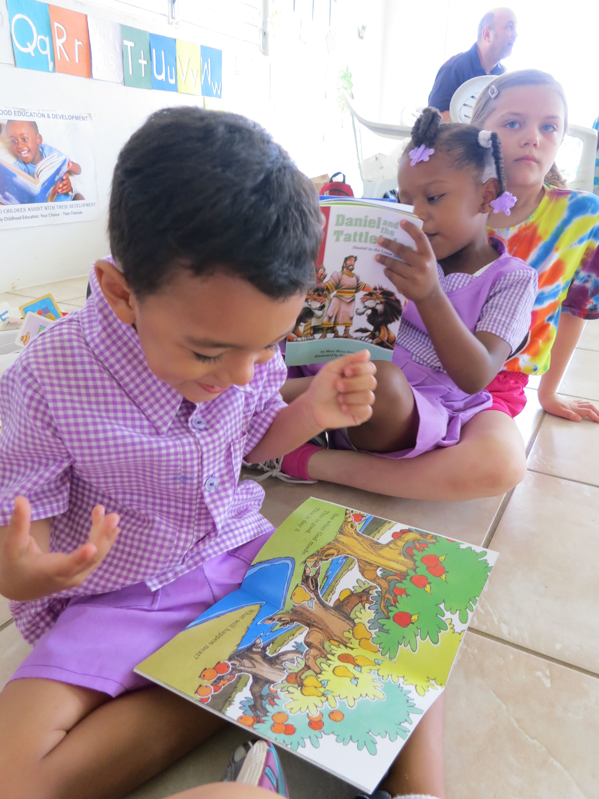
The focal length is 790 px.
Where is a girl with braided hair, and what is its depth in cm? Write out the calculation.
Position in the image: (445, 300)
Edge pixels: (410, 456), (477, 130)
Size in the image = √((477 - 410)² + (456 - 130)²) = 333 px
Physical size ≈ 43.3 cm
Distance from the camera = focal length × physical size / size in the image = 790 × 43.3 / 333 = 102.7 cm
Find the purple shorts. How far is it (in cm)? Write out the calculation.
Position in the image: (130, 626)
Edge pixels: (13, 679), (267, 538)
Size in the image = √((267 - 13)² + (679 - 538)²) = 291 px
Physical size ≈ 27.1 cm
Distance from the camera = focal length × physical size / size in the image = 790 × 27.1 / 291 = 73.6 cm
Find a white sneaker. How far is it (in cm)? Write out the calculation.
Position in the image: (272, 472)
Edge pixels: (244, 465), (317, 480)
Size in the image = √((317 - 244)² + (480 - 465)²) = 75 px
Physical size ≈ 10.5 cm
Distance from the camera = focal length × physical size / size in the image = 790 × 10.5 / 75 = 110.6 cm
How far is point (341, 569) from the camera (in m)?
0.816
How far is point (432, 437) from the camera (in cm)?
102.9
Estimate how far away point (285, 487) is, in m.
1.082
